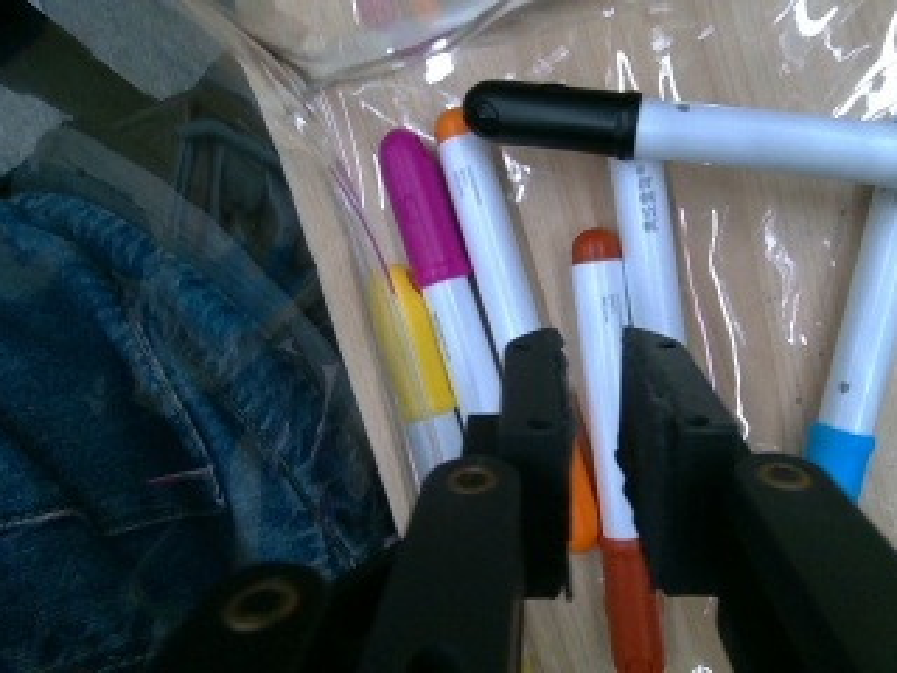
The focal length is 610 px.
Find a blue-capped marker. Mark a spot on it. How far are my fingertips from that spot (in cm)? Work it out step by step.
Where the fingertips would meet: at (585, 372), depth ≈ 11.2 cm
Blue-capped marker: at (842, 441), depth ≈ 16.6 cm
Ahead = object depth − fingertip depth = 16.6 − 11.2 = 5.4 cm
Right of the fingertips ≈ 7.5 cm
Down from the fingertips ≈ 2.2 cm
Straight-line distance = √(ahead² + right² + down²) = √(5.4² + 7.5² + 2.2²) = 9.5 cm
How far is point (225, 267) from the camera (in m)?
0.262
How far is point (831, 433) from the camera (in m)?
0.167
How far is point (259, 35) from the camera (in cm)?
19.0
